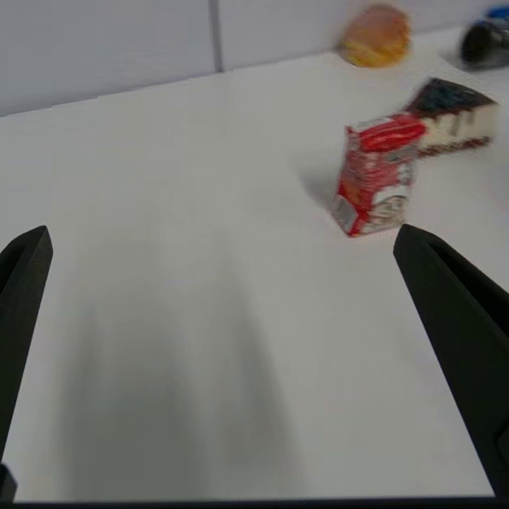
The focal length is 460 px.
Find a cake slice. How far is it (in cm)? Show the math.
Position in the image: (453, 110)
Opposite edges: (446, 80), (459, 150)
Size in the image = √((459 - 446)² + (150 - 80)²) = 71 px
Actual size ≈ 6.2 cm
Distance from the camera = focal length × actual size / size in the image = 460 × 6.2 / 71 = 40.2 cm
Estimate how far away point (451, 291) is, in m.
0.097
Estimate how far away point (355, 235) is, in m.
0.352
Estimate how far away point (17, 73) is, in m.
0.568
